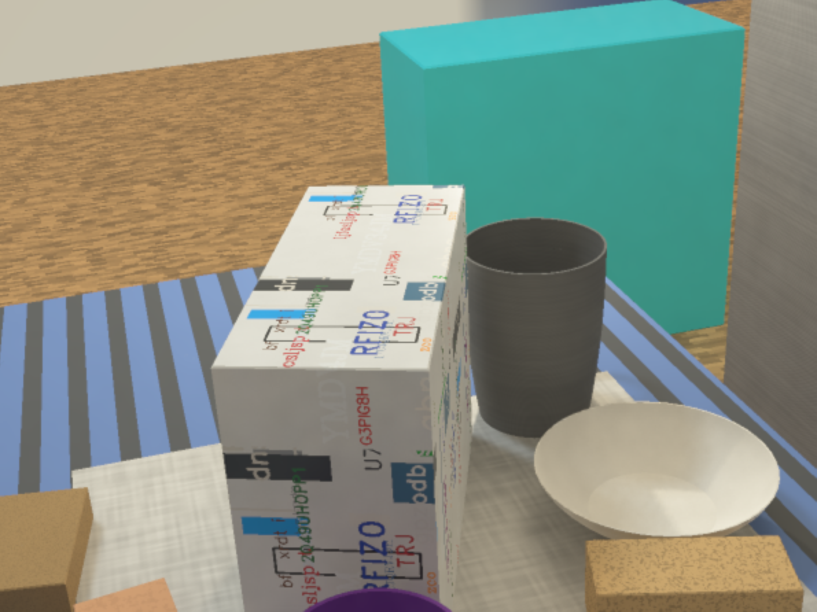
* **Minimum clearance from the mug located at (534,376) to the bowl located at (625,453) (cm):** 2.7
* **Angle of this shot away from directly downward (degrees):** 64
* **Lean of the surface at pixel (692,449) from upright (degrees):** 48
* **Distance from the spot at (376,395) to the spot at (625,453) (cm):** 28.9
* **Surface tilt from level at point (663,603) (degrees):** 90
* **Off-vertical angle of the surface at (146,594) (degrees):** 90
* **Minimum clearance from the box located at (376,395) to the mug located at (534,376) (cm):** 0.7
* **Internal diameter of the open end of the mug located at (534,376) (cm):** 9.6
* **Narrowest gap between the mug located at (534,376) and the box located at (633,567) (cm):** 16.5
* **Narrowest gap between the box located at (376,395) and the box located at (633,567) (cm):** 7.4
